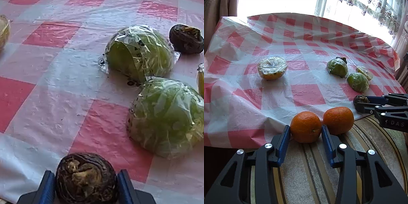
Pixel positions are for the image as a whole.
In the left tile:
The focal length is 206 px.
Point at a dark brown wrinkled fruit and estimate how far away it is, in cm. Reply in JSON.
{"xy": [87, 186], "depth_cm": 10.8}
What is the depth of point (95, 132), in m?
0.152
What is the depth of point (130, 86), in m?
0.173
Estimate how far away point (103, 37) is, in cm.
21.8
